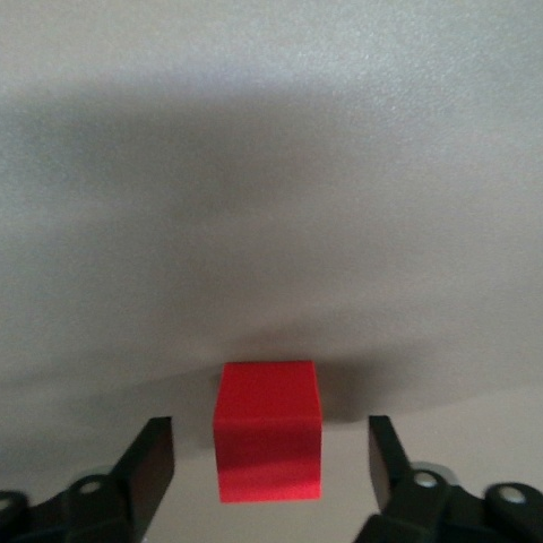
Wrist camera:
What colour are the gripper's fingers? Mostly black.
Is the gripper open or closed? It is open.
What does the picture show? A red block sits on a plain pale grey surface between the two dark fingers of a gripper, with soft shadows around it.
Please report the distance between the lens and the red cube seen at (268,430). ~14.1 centimeters
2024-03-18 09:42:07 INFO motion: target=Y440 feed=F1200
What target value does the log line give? The log line gives the target as Y440.
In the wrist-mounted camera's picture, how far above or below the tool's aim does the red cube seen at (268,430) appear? 1.2 centimeters up
